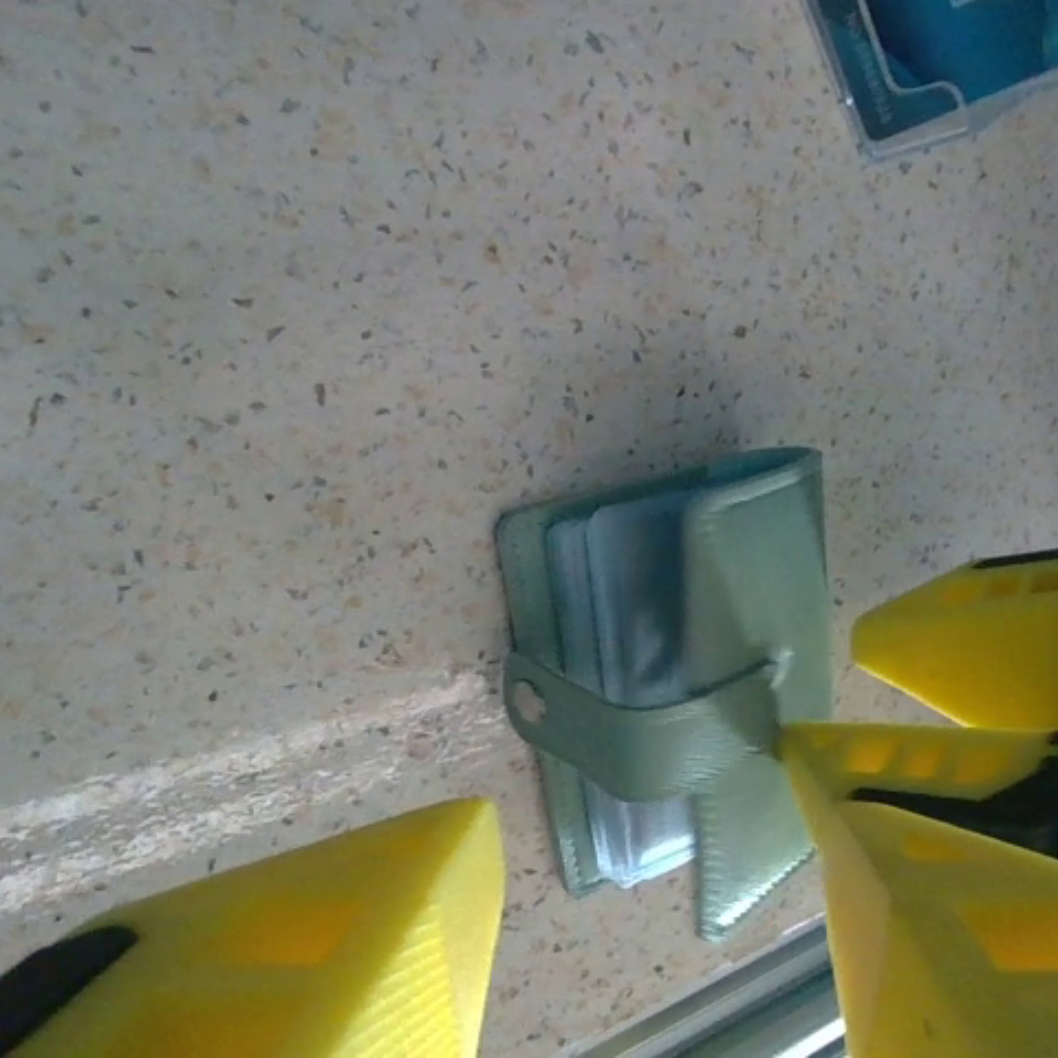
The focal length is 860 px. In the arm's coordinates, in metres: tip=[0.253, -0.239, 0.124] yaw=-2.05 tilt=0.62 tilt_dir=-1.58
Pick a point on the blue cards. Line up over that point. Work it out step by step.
Blue cards: at (970, 45)
Going straight down, the gripper lands at: (386, 596)
Offset right in the image ≈ 0.136 m
Offset up in the image ≈ 0.124 m
Image right, in the arm's axes = (cos(yaw), sin(yaw)) = (cos(-2.05), sin(-2.05)) = (-0.461, -0.887)
Image up, in the arm's axes = (-sin(yaw), cos(yaw)) = (0.887, -0.461)
Move = offset right × image right + offset up × image up = 0.136 × (-0.461, -0.887) + 0.124 × (0.887, -0.461) = (0.047, -0.178) m
Target = tip + move = (0.253, -0.239) + (0.047, -0.178) = (0.300, -0.417) m
Distance to move = √(0.047² + (-0.178)²) = 0.184 m
Lined up already (within 0.02 m)? 0.184 ≥ 0.02, so no
